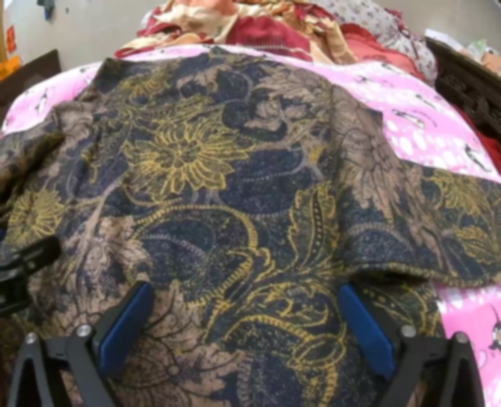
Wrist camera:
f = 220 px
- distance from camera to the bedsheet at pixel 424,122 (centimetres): 21.2
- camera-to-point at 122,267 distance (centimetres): 10.6
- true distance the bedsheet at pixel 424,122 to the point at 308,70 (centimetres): 16.7
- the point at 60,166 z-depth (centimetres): 17.3
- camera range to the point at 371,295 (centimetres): 9.6
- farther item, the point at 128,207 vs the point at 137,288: point at 128,207
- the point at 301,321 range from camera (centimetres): 9.1
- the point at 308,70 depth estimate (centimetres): 21.5
